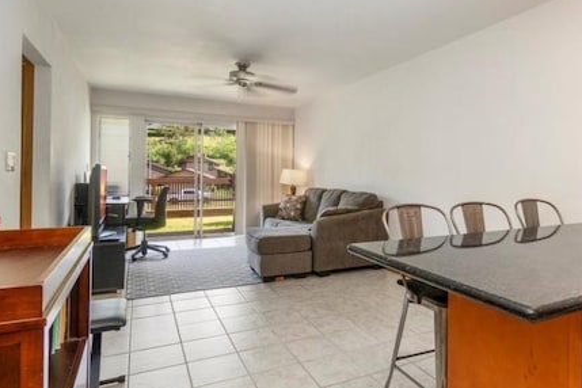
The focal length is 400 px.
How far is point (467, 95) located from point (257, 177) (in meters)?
4.60

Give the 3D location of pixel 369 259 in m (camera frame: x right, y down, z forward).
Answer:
(0.33, 0.27, 1.63)

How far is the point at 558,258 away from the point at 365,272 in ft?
10.9

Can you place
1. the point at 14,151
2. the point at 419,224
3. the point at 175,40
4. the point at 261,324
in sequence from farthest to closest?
1. the point at 175,40
2. the point at 261,324
3. the point at 14,151
4. the point at 419,224

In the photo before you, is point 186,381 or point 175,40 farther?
point 175,40

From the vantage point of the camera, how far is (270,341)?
9.51 feet

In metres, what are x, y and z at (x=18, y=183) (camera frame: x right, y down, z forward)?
(-1.70, -0.08, 2.77)

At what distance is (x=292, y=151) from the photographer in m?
7.80

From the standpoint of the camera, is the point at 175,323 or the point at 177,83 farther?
the point at 177,83

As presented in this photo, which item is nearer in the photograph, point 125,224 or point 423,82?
point 423,82

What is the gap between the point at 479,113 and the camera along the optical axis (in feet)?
11.2

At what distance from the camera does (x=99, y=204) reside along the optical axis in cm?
386

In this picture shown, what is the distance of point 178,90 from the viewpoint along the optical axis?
21.1 ft

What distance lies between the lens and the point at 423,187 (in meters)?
4.20

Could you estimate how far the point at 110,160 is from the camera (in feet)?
22.6

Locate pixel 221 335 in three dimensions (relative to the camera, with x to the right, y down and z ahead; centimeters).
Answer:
(-48, 101, 304)

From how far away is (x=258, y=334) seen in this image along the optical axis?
3024 mm

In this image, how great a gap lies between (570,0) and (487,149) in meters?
1.31

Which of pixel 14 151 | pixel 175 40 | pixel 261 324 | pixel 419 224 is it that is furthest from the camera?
pixel 175 40

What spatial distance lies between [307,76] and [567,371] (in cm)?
473

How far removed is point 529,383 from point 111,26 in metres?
4.06

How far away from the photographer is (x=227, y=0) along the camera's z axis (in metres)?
3.00

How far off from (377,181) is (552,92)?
257cm
